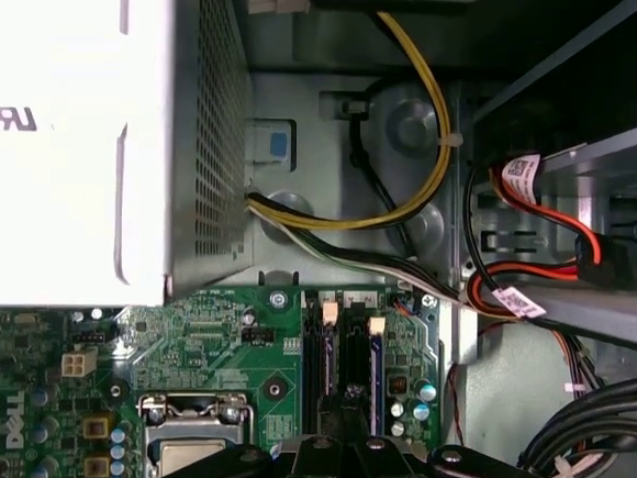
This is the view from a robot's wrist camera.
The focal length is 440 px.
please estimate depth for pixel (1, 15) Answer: 66 millimeters
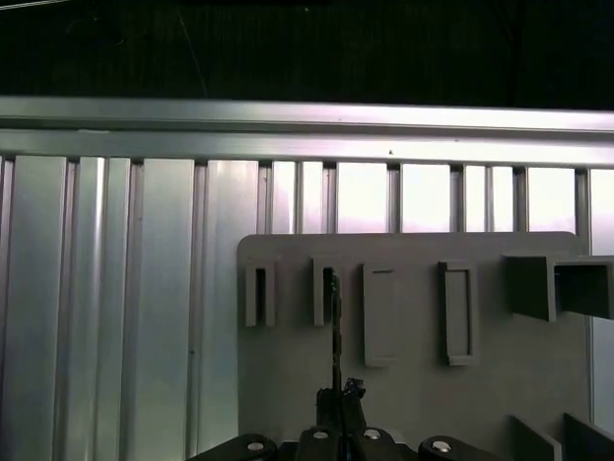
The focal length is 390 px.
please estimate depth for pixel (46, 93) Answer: 1039 millimeters
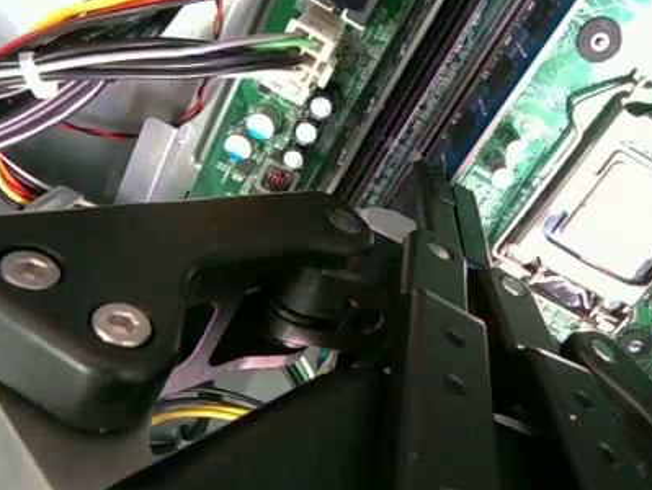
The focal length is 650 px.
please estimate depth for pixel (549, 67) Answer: 173 millimeters
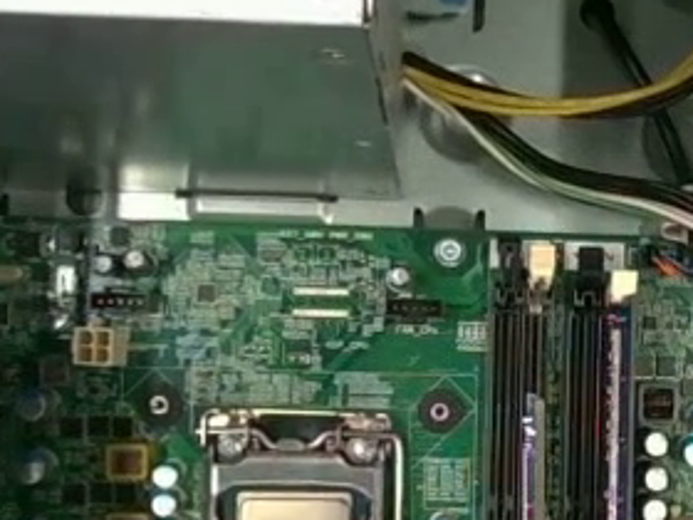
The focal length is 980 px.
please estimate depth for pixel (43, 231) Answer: 276 millimeters
